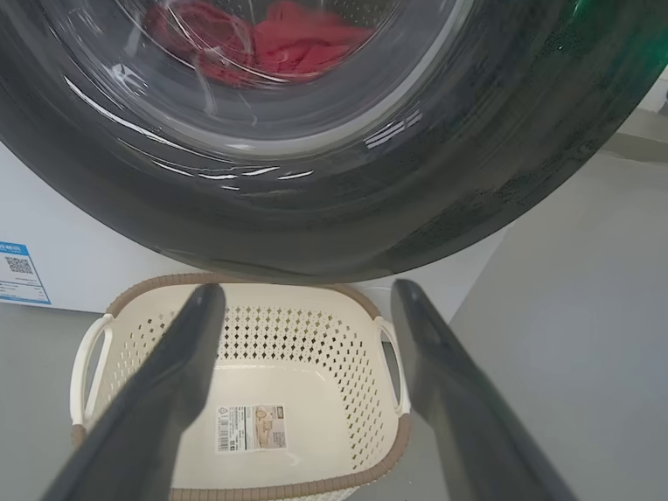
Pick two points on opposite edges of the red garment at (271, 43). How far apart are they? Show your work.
Real size ≈ 19.6 cm
Edge pixels: (157, 41), (359, 45)
Apparent size = sqrt((359 - 157)^2 + (45 - 41)^2) = 202 px
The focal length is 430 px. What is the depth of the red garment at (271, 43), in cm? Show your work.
Distance = focal length * real size / apparent size = 430 * 19.6 / 202 = 41.7 cm
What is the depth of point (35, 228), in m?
0.462
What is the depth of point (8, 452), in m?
0.451
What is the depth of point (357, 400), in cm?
50.9
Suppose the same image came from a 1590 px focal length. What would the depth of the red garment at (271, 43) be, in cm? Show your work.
Distance = focal length * real size / apparent size = 1590 * 19.6 / 202 = 154.3 cm
